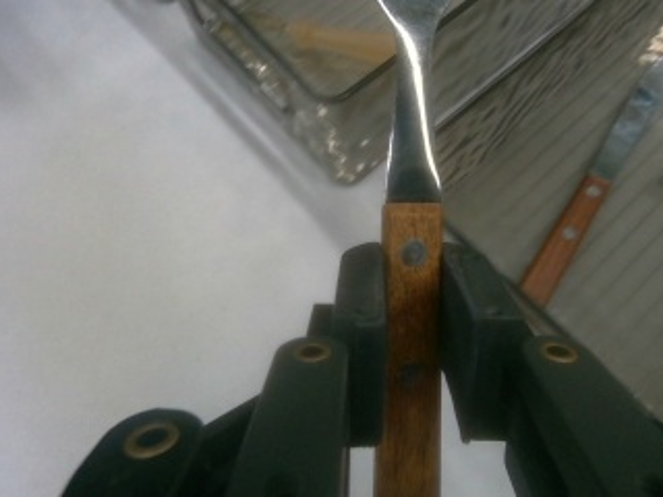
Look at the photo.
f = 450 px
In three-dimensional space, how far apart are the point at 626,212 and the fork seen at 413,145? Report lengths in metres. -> 0.194 metres
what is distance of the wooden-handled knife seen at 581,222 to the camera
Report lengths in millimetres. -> 218 millimetres
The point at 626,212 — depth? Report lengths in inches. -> 8.7 inches
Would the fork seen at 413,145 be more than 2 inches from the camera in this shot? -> yes
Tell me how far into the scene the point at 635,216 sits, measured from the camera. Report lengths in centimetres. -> 22.0 centimetres
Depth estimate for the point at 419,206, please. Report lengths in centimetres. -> 8.2 centimetres
